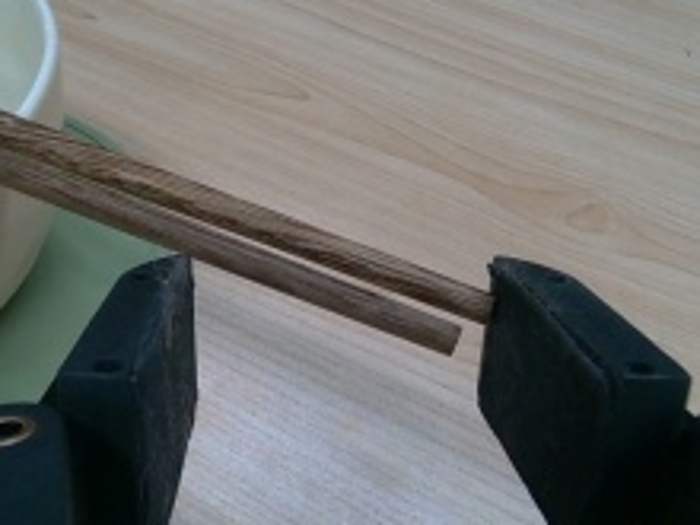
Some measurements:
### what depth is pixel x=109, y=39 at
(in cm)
Around 26.5 cm.

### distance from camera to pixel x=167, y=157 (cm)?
Around 22.4 cm.

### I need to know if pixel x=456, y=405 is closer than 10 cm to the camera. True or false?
False.

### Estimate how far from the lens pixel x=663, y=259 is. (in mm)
Around 217 mm.

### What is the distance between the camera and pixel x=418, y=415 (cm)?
Around 17.1 cm.

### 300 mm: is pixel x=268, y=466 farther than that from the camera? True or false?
False.

